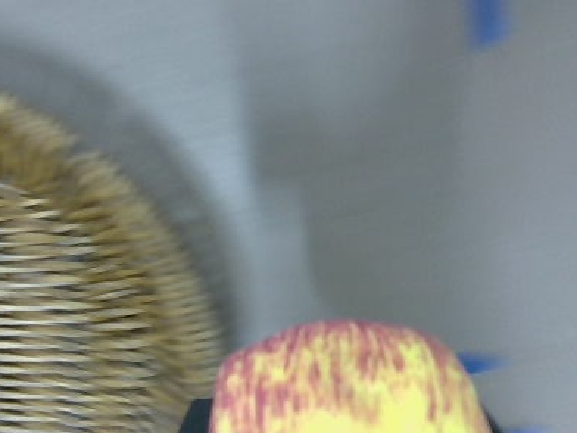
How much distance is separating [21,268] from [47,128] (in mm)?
58

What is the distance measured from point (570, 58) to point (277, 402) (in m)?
0.19

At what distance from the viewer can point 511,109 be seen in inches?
10.09

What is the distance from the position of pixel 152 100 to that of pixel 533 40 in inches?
5.56

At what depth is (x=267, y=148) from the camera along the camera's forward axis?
0.26 metres

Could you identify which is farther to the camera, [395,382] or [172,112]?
[172,112]

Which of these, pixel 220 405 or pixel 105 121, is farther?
pixel 105 121

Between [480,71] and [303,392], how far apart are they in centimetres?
17.2

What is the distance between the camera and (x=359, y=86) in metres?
0.25

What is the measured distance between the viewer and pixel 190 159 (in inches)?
10.26

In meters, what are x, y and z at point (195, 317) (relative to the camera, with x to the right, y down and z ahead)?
(-0.037, 0.039, 0.268)

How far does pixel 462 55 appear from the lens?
0.25 meters

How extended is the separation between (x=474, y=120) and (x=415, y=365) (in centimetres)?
15.3

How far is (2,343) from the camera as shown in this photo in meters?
0.27

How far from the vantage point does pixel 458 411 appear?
0.12 meters

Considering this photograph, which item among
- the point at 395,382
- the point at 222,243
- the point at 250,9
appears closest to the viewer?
the point at 395,382

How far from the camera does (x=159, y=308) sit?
0.27 metres

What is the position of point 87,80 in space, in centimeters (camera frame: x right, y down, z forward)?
(-7.5, -5.1, 25.4)

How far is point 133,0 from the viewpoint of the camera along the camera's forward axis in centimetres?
24.7

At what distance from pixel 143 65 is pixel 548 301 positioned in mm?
181

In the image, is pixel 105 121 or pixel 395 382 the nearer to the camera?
pixel 395 382

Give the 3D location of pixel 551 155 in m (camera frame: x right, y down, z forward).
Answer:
(0.099, -0.023, 0.260)

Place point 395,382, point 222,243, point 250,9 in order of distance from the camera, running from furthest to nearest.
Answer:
point 222,243
point 250,9
point 395,382
